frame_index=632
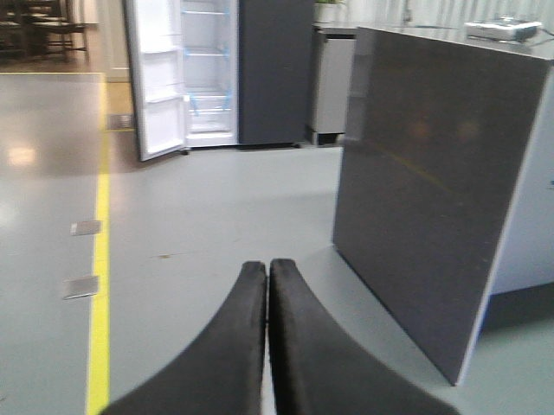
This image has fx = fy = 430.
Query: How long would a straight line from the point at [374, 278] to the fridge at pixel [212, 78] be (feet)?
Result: 7.1 ft.
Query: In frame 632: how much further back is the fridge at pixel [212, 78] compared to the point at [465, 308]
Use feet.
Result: 6.8 ft.
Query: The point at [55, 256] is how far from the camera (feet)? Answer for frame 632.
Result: 5.7 ft.
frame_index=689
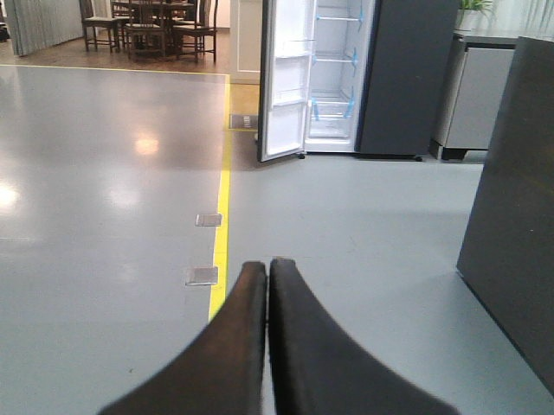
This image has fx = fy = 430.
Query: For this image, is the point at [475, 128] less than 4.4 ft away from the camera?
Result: No.
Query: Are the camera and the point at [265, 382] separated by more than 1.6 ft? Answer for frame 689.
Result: Yes.
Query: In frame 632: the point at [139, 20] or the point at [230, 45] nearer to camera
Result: The point at [139, 20].
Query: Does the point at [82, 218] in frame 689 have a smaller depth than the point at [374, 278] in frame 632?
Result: No.
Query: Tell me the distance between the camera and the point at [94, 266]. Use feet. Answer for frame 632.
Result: 5.5 ft.
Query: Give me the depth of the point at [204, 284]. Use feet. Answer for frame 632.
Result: 5.2 ft.
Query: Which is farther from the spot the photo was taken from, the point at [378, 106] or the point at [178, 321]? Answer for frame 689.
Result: The point at [378, 106].
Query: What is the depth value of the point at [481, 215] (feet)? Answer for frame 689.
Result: 5.2 ft.
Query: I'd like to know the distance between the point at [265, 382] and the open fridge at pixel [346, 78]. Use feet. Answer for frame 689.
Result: 7.6 ft.
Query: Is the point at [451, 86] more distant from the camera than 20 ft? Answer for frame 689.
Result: No.
